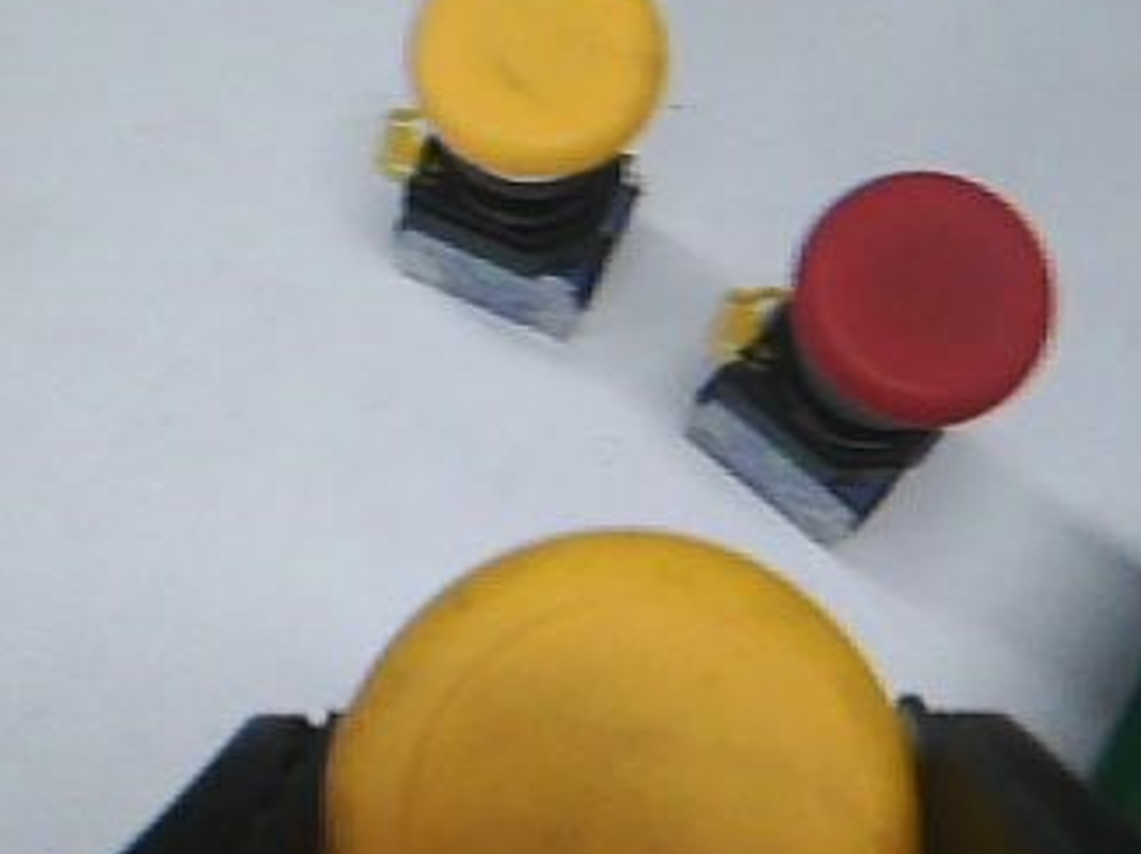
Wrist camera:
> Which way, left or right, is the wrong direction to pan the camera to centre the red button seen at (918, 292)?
left
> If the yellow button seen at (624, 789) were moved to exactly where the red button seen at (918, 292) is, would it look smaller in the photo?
yes
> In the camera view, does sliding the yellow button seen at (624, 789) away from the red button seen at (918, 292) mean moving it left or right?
left
